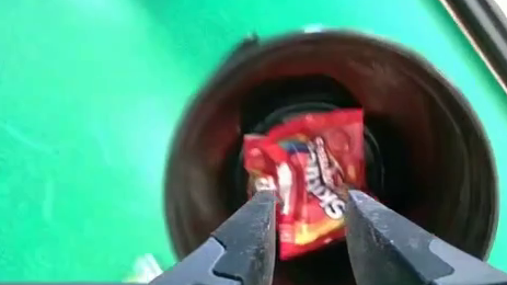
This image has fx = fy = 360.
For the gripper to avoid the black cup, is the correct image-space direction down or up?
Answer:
down
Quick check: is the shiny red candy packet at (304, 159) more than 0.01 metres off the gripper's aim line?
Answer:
yes
